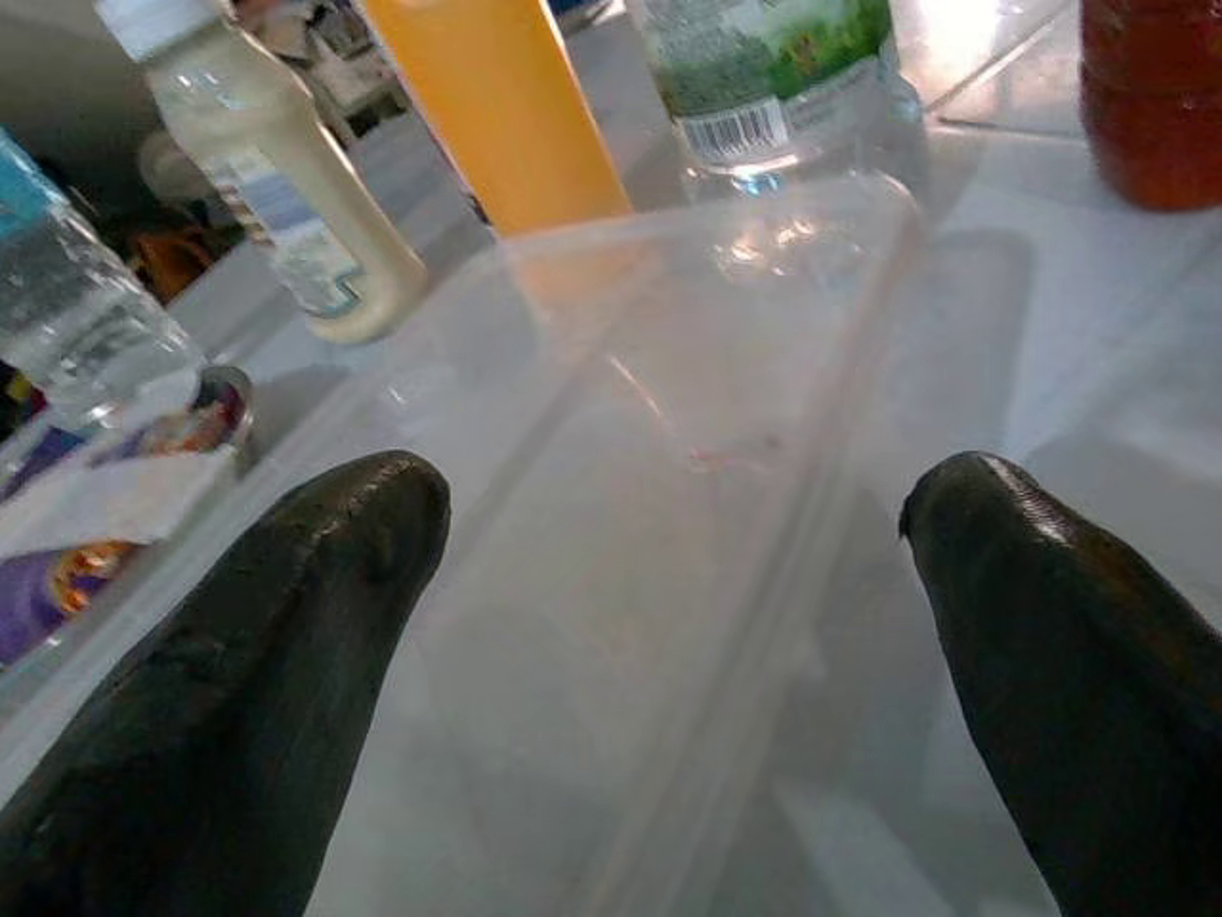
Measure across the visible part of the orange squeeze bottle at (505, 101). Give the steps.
Real span: about 4.6 cm
Edge pixels: (433, 135), (574, 69)
Apparent span = sqrt((574 - 433)^2 + (135 - 69)^2) = 156 px
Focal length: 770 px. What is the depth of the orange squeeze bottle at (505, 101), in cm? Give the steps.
Distance = focal length * real span / apparent span = 770 * 4.6 / 156 = 22.7 cm
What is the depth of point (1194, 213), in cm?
15.5
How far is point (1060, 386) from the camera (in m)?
0.14
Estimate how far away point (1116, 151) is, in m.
0.16
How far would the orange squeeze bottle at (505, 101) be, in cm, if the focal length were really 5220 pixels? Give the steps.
Distance = focal length * real span / apparent span = 5220 * 4.6 / 156 = 153.9 cm
